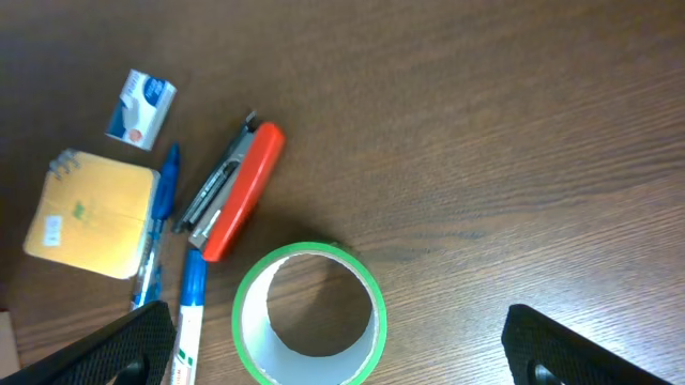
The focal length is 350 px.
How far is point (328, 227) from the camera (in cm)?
25.0
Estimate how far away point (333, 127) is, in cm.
25.6
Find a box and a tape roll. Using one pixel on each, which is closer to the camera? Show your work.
Box: at (148, 92), depth: about 25.0 cm
Tape roll: at (276, 365), depth: about 21.2 cm
Depths: 21.2 < 25.0
Closer to the camera: tape roll
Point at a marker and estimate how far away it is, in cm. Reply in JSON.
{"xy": [186, 347], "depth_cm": 23.4}
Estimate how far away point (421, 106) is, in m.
0.253
